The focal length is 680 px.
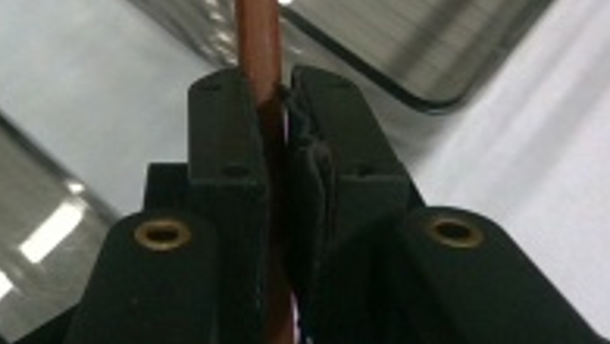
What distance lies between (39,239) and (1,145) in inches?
1.46

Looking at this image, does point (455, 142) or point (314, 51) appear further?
point (455, 142)

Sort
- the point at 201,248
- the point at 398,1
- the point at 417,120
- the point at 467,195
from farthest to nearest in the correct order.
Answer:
the point at 398,1 → the point at 467,195 → the point at 417,120 → the point at 201,248

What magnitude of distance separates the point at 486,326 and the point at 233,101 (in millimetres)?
49

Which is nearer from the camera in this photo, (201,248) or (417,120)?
(201,248)

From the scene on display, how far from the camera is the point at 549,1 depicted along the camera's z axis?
18.1 centimetres

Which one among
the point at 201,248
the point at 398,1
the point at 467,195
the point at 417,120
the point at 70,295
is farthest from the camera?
the point at 398,1

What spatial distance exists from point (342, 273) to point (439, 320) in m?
0.018

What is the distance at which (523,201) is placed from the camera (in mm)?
240

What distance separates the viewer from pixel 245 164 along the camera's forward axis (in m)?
0.082

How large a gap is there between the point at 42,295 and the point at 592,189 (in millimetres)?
186

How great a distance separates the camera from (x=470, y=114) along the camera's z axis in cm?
24.9

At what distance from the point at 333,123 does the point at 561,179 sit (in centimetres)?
17.3

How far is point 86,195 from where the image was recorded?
0.750 ft

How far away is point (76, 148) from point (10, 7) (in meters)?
0.067

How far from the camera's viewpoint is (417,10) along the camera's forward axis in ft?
0.852

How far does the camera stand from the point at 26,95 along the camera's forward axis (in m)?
0.239

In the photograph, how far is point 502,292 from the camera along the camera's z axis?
68mm

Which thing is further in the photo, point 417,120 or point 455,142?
point 455,142

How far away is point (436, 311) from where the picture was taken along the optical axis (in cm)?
6.7

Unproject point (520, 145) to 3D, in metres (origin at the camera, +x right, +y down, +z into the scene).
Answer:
(0.073, -0.010, 0.246)

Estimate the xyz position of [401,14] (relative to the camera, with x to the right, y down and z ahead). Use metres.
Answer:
(0.036, -0.060, 0.258)

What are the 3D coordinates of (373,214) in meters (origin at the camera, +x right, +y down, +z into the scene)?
(0.007, 0.005, 0.081)
